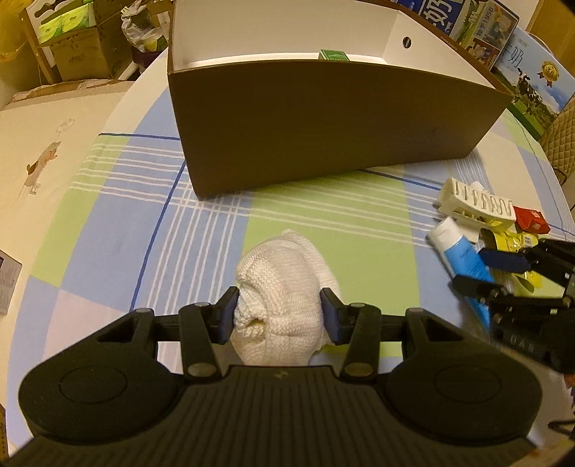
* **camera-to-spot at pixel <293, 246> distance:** 15.4 cm
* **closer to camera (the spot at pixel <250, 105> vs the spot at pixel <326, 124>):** The spot at pixel <250, 105>
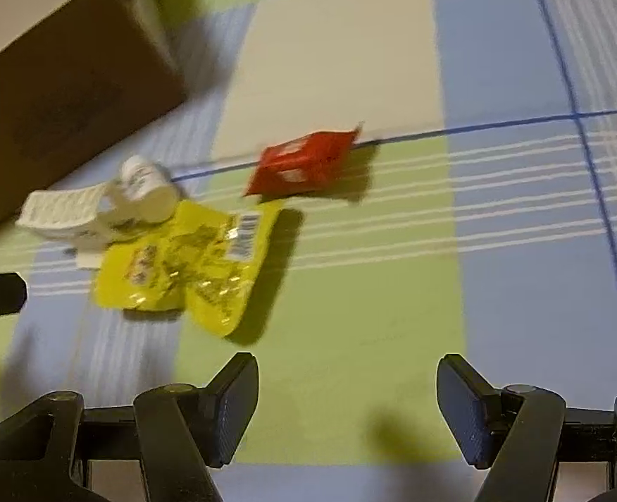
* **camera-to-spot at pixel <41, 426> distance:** 8.0 cm
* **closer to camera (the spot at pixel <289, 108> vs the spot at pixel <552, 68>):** The spot at pixel <552, 68>
